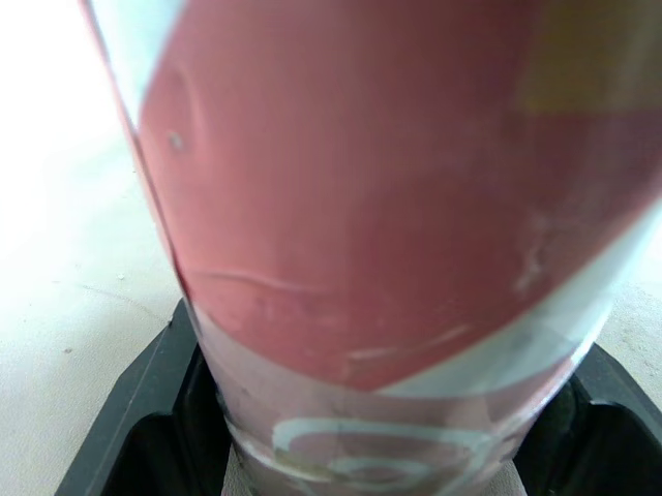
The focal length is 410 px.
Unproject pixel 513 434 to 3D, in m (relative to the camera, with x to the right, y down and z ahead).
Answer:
(0.030, 0.031, 0.066)

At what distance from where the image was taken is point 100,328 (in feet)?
0.346

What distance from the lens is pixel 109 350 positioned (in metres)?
0.101

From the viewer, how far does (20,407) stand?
0.090 metres

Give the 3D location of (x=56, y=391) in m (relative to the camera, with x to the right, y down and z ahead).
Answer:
(-0.064, 0.033, 0.093)

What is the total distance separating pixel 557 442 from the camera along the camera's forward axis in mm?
65

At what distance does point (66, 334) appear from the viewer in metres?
0.104

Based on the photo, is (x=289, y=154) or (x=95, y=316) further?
(x=95, y=316)

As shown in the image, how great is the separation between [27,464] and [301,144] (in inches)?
3.51

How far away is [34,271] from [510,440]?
0.428 ft

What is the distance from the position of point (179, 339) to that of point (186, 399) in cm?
1.1

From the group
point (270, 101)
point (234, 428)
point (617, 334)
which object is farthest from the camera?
point (617, 334)

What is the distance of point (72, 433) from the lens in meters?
0.087

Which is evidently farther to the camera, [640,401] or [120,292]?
[120,292]

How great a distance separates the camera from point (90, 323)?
0.106m

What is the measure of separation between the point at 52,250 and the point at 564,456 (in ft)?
0.462

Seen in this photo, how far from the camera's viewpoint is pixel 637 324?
10.2 centimetres

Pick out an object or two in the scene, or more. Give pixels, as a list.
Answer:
- tube (393, 208)
